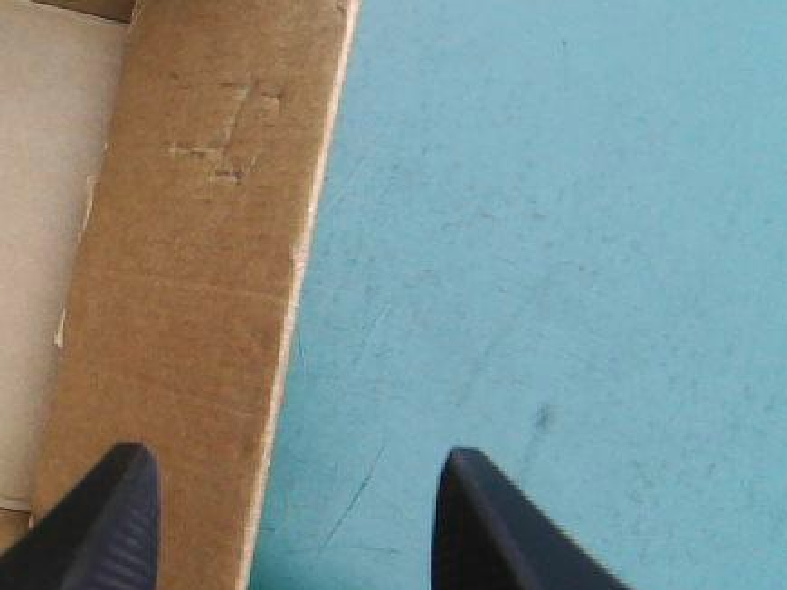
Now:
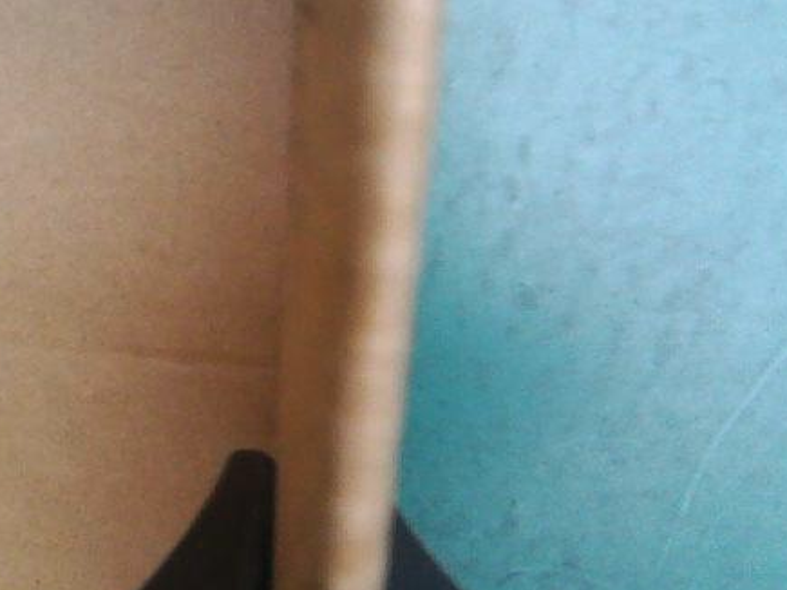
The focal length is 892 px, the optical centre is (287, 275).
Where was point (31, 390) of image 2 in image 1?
out of view
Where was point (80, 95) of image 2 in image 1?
out of view
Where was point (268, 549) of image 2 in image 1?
on the gripper
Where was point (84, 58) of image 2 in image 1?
out of view
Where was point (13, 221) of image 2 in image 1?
out of view
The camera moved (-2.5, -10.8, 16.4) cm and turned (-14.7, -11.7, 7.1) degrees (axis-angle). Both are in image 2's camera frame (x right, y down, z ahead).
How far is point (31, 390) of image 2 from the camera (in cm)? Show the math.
In image 1: out of view, so can't triangulate
Depth by eye: about 15.2 cm
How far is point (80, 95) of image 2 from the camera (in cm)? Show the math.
In image 1: out of view, so can't triangulate
Depth by eye: about 14.3 cm
